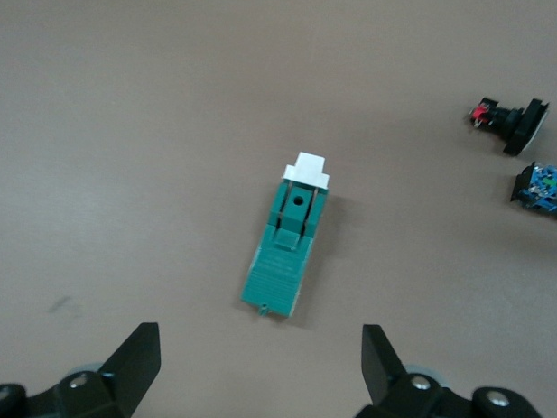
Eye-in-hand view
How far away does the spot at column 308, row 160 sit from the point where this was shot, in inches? 11.8
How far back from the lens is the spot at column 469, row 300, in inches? 12.1
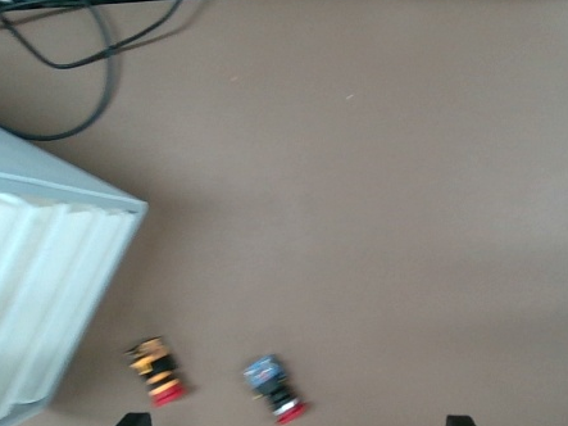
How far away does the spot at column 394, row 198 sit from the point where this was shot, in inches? 22.6
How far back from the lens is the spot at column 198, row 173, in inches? 23.9
